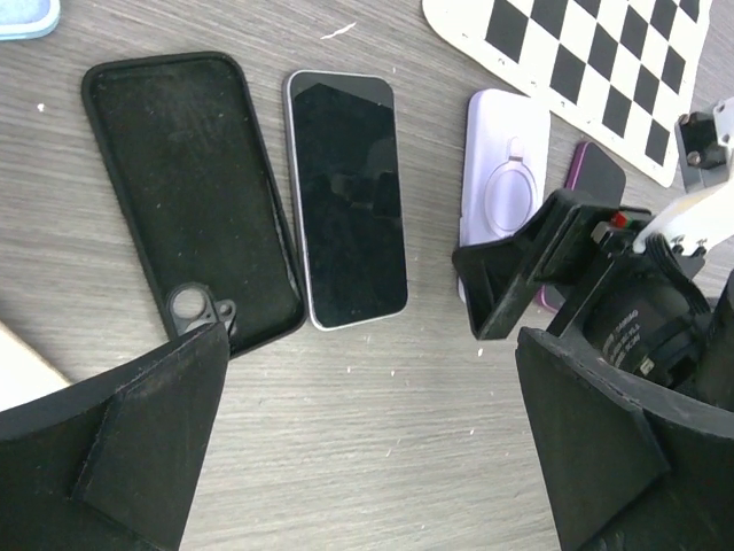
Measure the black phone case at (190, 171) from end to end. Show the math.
True size ≈ 15.3 cm
Opposite edges: (153, 58), (250, 349)
Size in pixels = sqrt((250 - 153)^2 + (349 - 58)^2) = 307 px
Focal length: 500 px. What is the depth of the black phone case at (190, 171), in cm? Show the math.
Distance from the camera = focal length * true size / size in pixels = 500 * 15.3 / 307 = 24.9 cm
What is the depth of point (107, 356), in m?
0.238
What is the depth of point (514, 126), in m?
0.357
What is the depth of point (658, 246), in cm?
23.6
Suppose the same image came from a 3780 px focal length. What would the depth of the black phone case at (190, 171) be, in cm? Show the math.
Distance from the camera = focal length * true size / size in pixels = 3780 * 15.3 / 307 = 188.4 cm
